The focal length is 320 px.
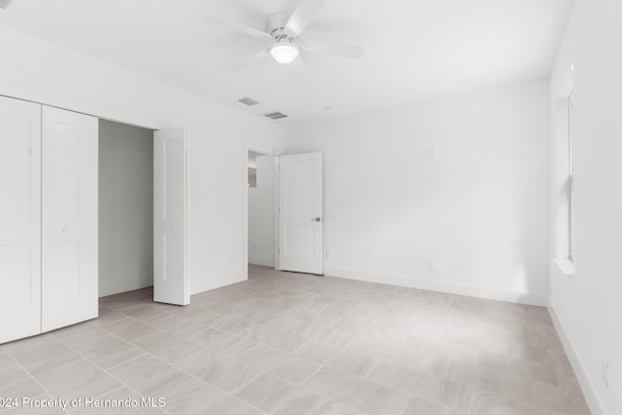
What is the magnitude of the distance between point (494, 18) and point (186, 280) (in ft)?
13.5

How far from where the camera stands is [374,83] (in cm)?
406

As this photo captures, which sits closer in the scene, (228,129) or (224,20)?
(224,20)

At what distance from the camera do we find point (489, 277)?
4.28m

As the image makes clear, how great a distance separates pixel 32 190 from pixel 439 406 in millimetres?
3801

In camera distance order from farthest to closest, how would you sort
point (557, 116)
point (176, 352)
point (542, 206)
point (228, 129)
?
point (228, 129), point (542, 206), point (557, 116), point (176, 352)

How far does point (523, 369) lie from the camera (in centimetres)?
243

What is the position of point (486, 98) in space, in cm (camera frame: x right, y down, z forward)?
(236, -147, 429)

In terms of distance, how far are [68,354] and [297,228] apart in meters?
3.79

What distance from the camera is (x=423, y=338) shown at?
3013 millimetres

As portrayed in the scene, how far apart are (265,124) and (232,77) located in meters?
1.87

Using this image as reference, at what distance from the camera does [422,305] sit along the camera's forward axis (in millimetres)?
3997

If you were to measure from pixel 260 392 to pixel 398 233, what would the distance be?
342 cm

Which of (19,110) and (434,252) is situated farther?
(434,252)

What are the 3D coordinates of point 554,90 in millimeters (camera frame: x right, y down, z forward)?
(2662, -1286, 3502)

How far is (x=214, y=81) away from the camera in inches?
158

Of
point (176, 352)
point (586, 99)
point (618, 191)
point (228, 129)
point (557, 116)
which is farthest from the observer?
point (228, 129)

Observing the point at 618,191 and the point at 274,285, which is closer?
the point at 618,191

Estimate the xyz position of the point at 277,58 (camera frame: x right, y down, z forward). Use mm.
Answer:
(-294, -1314, 2778)

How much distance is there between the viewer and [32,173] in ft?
9.59

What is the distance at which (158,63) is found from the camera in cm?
348

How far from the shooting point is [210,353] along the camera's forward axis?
8.70 ft

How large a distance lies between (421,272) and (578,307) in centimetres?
245
